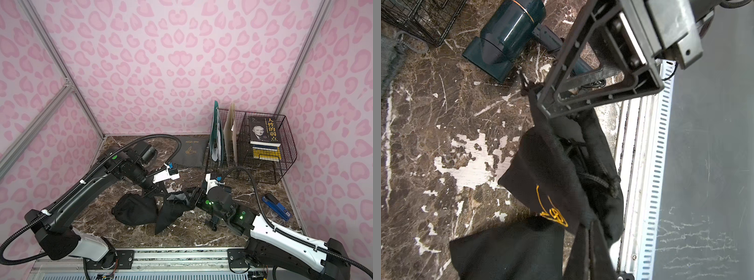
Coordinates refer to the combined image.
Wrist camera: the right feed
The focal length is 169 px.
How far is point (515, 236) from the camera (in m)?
0.261
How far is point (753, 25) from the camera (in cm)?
54.9
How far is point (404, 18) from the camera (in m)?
0.294
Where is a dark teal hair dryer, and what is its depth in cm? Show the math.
Pixel: (506, 31)
Endpoints: (491, 76), (544, 7)
Size in pixels = √((544 − 491)² + (76 − 7)²) = 87 px
Real size ≈ 15.7 cm
Depth = focal length × real size / size in pixels = 169 × 15.7 / 87 = 30.5 cm
